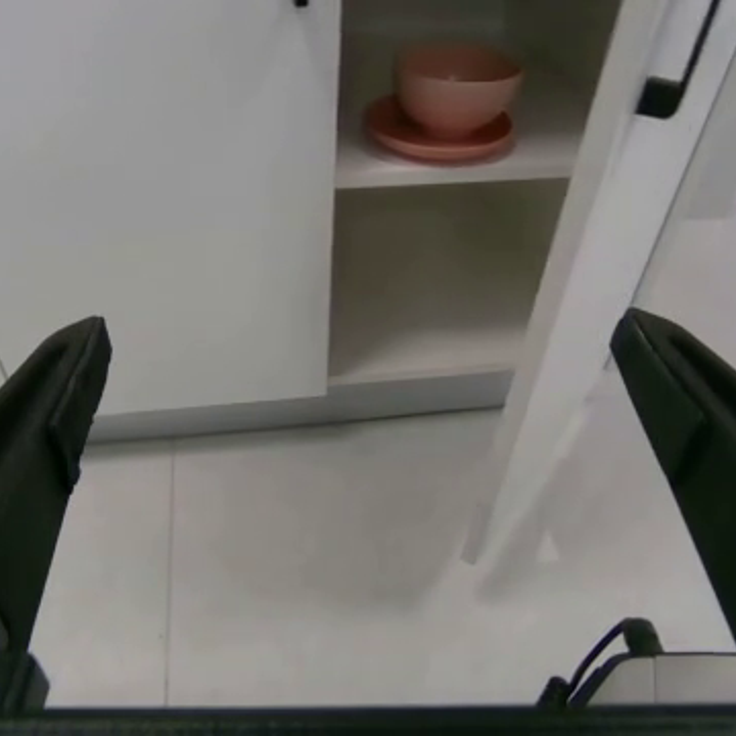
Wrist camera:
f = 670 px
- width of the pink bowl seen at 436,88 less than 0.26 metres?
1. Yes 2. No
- 1
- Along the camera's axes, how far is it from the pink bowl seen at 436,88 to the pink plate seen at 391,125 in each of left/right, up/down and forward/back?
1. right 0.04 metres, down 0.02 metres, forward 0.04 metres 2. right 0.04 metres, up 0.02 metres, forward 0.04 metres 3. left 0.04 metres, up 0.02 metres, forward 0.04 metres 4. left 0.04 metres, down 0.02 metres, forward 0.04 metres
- 4
